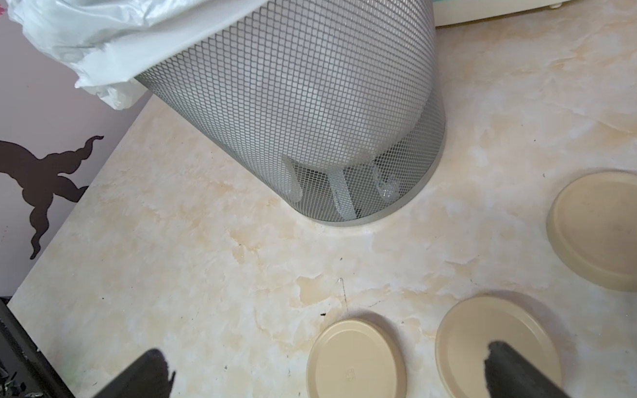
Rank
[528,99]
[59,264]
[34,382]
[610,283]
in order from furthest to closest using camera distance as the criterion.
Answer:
[59,264]
[34,382]
[528,99]
[610,283]

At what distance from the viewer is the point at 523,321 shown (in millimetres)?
239

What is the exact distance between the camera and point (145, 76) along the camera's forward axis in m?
0.190

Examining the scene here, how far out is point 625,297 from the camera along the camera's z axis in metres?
0.233

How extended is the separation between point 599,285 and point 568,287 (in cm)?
2.0

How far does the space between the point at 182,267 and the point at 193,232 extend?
1.82 inches

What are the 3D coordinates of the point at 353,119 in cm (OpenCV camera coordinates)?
(2.6, -5.5, 23.4)

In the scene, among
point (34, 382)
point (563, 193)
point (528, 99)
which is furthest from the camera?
point (34, 382)

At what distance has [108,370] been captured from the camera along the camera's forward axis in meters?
0.423

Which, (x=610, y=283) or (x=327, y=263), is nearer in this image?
(x=610, y=283)

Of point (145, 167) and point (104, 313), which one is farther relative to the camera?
point (145, 167)

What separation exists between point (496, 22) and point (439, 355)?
1.210 feet

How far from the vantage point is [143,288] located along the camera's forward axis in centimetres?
45.9

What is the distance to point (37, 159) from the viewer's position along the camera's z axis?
625 mm

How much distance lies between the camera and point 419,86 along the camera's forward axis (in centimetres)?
24.9

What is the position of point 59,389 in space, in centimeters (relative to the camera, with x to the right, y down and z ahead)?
(-33.2, 22.6, 44.1)

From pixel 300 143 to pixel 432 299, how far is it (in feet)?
0.571

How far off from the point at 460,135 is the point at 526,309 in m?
0.171

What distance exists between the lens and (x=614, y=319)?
0.758 ft

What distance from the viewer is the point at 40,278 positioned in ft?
1.910

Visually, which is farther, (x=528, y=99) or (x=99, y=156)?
(x=99, y=156)

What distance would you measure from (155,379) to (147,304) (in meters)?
0.400

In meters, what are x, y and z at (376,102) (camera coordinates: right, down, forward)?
(0.041, -0.065, 0.228)
